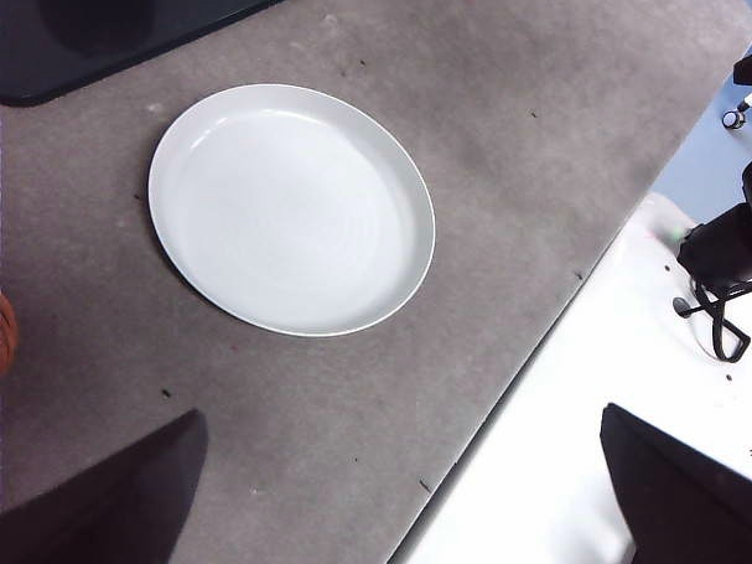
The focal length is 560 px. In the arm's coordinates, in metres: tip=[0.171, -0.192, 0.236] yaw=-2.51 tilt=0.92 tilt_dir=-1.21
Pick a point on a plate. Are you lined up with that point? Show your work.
Plate: at (291, 206)
Where the gripper would land if it went straight down: (273, 532)
Gap right in the image: about -0.013 m (as if seen from straight overhead; perspective puts the point's pixel right of the landing spot)
Gap up in the image: about 0.202 m
Image right, in the arm's axes = (cos(yaw), sin(yaw)) = (cos(-2.51), sin(-2.51)) = (-0.807, -0.590)
Image up, in the arm's axes = (-sin(yaw), cos(yaw)) = (0.590, -0.807)
Move = gap right * image right + gap up * image up = -0.013 * (-0.807, -0.590) + 0.202 * (0.590, -0.807) = (0.130, -0.155) m
Target = tip + move = (0.171, -0.192) + (0.130, -0.155) = (0.301, -0.347) m
Distance to move = sqrt(0.130^2 + (-0.155)^2) = 0.202 m
Lined up (within 0.02 m)? 0.202 >= 0.02, so no
